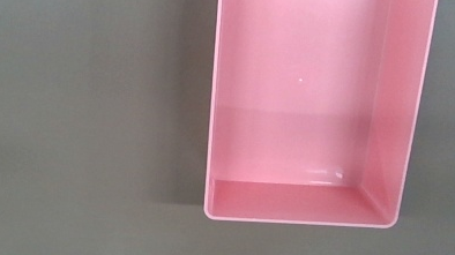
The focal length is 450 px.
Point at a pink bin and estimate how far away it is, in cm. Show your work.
Location: (320, 89)
Edges: (213, 81), (420, 96)
Size in pixels = √((420 − 213)² + (96 − 81)²) = 208 px
Physical size ≈ 25.5 cm
Distance from the camera = focal length × physical size / size in pixels = 450 × 25.5 / 208 = 55.2 cm
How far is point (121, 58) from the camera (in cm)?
59.8
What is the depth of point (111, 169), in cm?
63.6
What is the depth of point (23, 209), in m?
0.65
